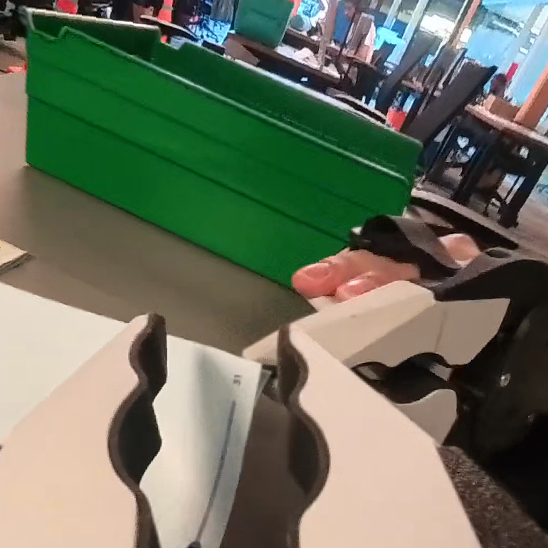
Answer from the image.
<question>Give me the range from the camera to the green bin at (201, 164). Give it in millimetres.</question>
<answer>About 411mm</answer>
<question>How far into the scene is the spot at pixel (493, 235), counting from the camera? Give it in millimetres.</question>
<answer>About 1190mm</answer>
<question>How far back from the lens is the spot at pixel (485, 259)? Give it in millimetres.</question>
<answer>About 208mm</answer>
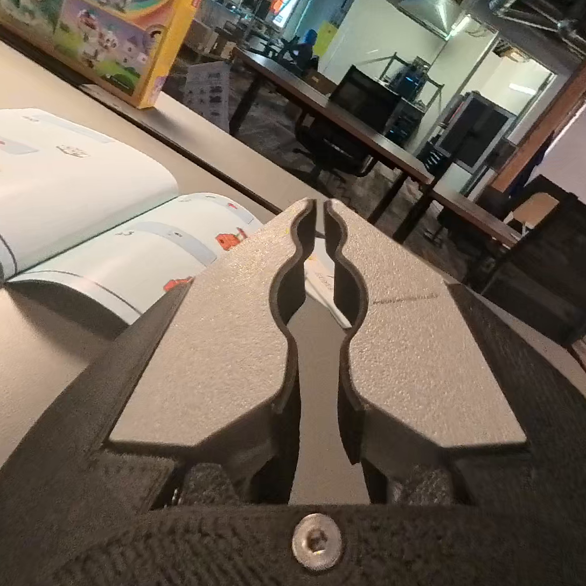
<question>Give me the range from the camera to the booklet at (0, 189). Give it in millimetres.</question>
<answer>About 211mm</answer>
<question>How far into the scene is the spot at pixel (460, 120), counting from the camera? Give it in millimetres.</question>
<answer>About 1900mm</answer>
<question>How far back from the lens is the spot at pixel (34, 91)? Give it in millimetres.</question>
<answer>About 361mm</answer>
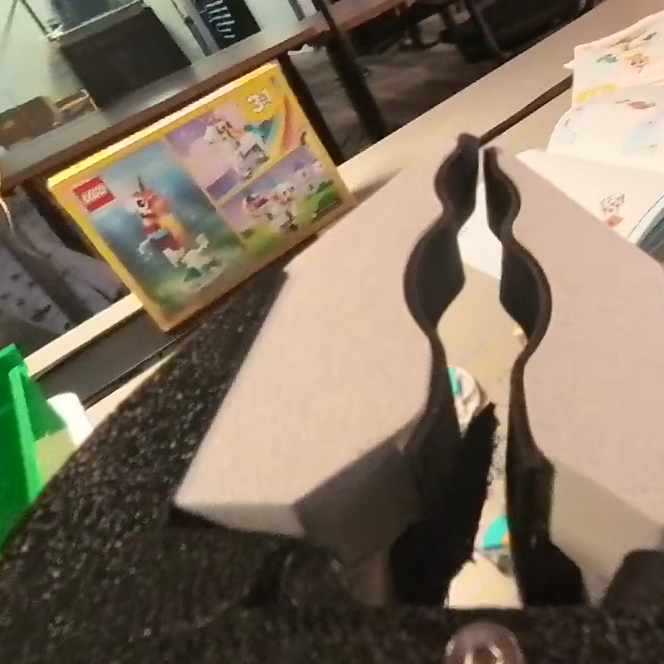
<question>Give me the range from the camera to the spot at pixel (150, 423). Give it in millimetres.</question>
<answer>About 82mm</answer>
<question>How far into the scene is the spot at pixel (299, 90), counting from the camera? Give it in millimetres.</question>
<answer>About 2660mm</answer>
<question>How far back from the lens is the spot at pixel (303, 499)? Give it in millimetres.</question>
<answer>About 71mm</answer>
